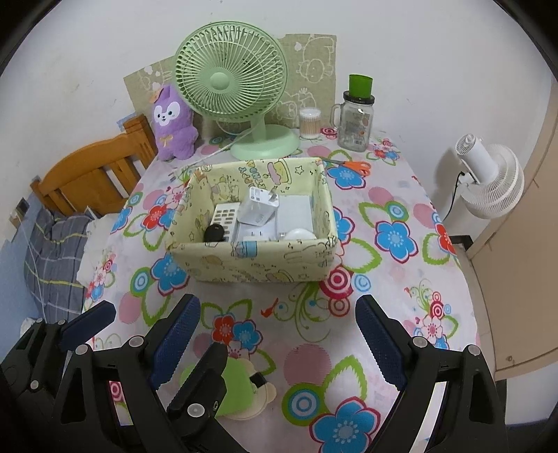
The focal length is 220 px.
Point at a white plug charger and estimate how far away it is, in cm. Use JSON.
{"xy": [258, 209], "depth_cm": 31.0}
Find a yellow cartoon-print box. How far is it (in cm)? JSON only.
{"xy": [255, 261], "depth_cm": 23.6}
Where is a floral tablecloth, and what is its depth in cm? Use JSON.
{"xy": [384, 244], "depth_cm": 31.4}
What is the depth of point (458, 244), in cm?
107.3
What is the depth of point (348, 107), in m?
0.391
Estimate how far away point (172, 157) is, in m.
0.527
